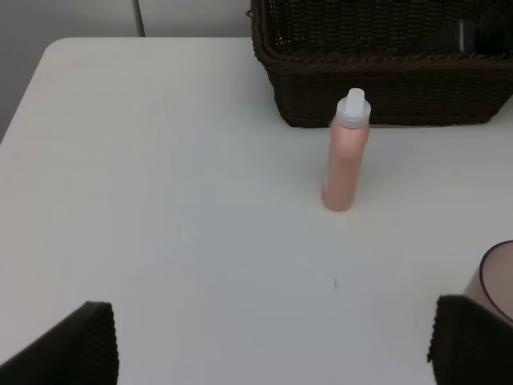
How far ahead of your fingertips is the mauve cup at <489, 274>, counting only the way the gripper faces in mm?
Answer:
171
From the wrist camera, does the bottle at <349, 130> show up left or right of the gripper?
Answer:
right
how far is the mauve cup at <489, 274> off the gripper centerline, left or right in mm?
Answer:
right 147
How far to go forward till I'm level with the bottle at <349, 130> in mm?
Answer:
282
